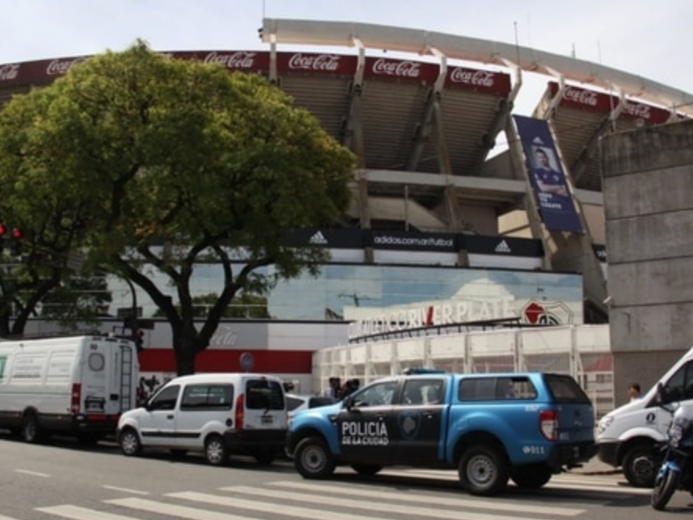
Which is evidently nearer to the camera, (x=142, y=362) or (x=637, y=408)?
(x=637, y=408)

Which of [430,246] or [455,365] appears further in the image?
[430,246]

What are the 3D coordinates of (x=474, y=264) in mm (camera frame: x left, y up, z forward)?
(-8696, -297, 55928)

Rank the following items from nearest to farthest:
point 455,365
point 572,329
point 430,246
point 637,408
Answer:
1. point 637,408
2. point 572,329
3. point 455,365
4. point 430,246

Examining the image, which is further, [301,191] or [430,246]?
[430,246]

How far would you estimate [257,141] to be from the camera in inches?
891

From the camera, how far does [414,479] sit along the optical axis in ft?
47.1

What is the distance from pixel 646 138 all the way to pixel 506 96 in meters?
47.8

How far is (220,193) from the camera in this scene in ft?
71.7

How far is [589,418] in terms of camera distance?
12566 millimetres

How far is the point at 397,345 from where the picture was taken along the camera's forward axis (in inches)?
1218

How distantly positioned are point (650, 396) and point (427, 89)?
5258 cm

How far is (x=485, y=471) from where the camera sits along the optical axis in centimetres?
1201

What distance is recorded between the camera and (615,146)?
19029mm

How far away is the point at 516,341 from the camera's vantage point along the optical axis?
2374 cm

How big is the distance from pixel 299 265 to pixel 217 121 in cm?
482

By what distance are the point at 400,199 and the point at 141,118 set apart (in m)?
45.2

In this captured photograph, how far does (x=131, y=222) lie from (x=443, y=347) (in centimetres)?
1094

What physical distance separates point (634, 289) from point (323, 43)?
49.1 metres

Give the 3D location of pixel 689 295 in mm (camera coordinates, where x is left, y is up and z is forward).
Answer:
(-7392, -769, 17739)

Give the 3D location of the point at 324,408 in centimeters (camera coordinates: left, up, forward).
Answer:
(39, -259, 1429)

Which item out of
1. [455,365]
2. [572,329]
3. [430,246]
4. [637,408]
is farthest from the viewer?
[430,246]

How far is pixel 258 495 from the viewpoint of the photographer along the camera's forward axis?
11.9 metres
